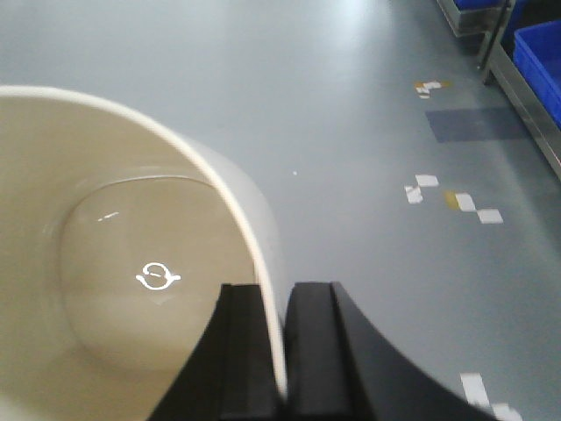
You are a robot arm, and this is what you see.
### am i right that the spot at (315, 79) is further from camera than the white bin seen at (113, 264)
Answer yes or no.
Yes

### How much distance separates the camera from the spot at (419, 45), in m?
1.88 meters.

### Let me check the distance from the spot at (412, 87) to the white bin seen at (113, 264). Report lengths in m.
Looks like 1.69 meters.

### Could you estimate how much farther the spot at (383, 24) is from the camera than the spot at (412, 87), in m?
My estimate is 0.29 meters.

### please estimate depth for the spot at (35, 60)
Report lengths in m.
Maybe 1.97 meters.

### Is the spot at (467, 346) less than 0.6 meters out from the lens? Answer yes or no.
No

